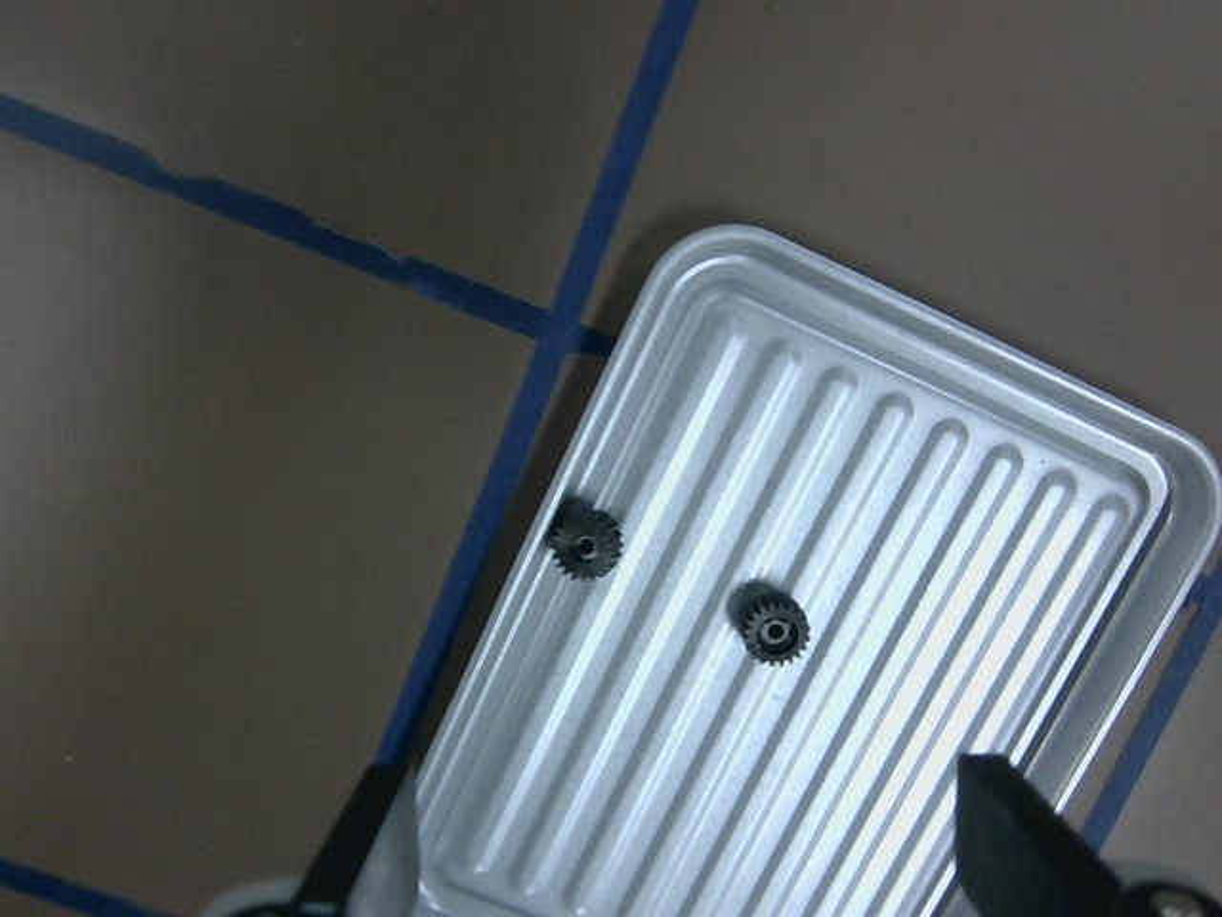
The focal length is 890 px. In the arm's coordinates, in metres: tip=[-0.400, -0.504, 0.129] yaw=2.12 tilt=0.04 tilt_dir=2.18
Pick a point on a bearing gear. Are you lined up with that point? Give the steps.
Bearing gear: at (583, 539)
Where the gripper would land: (637, 590)
Error right in the image ≈ -0.018 m
Error up in the image ≈ 0.019 m
Image right, in the arm's axes = (cos(yaw), sin(yaw)) = (cos(2.12), sin(2.12)) = (-0.522, 0.853)
Image up, in the arm's axes = (-sin(yaw), cos(yaw)) = (-0.853, -0.522)
Move = error right · image right + error up · image up = -0.018 · (-0.522, 0.853) + 0.019 · (-0.853, -0.522) = (-0.007, -0.025) m
Target = tip + move = (-0.400, -0.504) + (-0.007, -0.025) = (-0.407, -0.529) m
Length of the move = √((-0.007)² + (-0.025)²) = 0.026 m
Lined up (within 0.02 m)? 0.026 ≥ 0.02, so no
